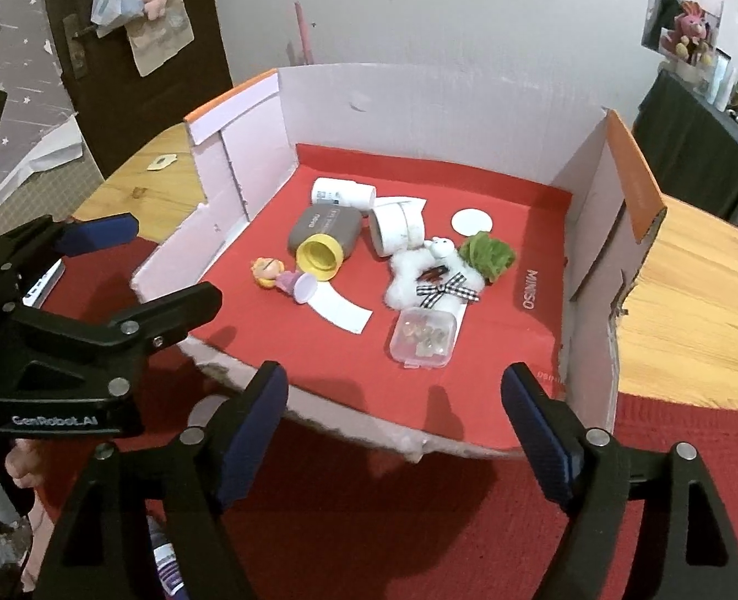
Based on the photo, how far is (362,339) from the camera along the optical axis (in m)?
0.203

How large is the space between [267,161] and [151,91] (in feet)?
4.189

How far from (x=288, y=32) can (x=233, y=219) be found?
1.341 metres

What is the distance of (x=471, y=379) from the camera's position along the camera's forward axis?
0.580ft

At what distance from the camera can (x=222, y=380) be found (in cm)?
15.3

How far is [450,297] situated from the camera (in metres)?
0.200

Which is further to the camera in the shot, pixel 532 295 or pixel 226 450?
pixel 532 295

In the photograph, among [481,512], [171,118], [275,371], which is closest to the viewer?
[275,371]

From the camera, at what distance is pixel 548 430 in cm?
7.4

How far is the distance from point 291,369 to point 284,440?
0.042 metres

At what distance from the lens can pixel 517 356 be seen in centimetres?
18.1

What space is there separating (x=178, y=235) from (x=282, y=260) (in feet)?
0.270

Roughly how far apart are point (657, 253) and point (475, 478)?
26.2 centimetres

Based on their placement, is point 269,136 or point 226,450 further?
point 269,136

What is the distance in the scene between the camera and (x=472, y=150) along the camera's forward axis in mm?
243

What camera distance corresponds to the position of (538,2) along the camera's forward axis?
66.5cm

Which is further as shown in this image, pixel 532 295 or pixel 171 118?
pixel 171 118

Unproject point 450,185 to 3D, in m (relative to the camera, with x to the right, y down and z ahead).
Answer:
(0.069, -0.098, 0.274)

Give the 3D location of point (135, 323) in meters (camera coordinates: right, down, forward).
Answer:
(-0.084, 0.010, 0.101)

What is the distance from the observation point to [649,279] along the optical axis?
0.702 feet

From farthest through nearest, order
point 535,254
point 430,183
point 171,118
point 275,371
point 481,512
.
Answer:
point 171,118, point 430,183, point 535,254, point 481,512, point 275,371

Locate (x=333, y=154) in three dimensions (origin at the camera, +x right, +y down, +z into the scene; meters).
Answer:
(-0.034, -0.134, 0.294)

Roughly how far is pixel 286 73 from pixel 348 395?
0.263m
